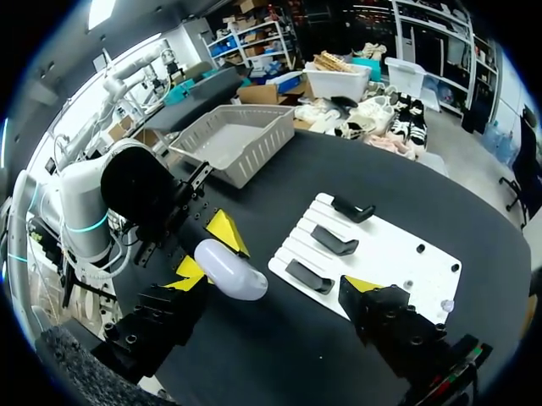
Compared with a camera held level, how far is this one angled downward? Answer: Around 50 deg
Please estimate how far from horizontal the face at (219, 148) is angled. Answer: Around 1 deg
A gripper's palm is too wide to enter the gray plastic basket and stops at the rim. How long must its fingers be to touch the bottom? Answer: Around 8 cm
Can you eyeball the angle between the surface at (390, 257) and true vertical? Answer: Around 89 deg
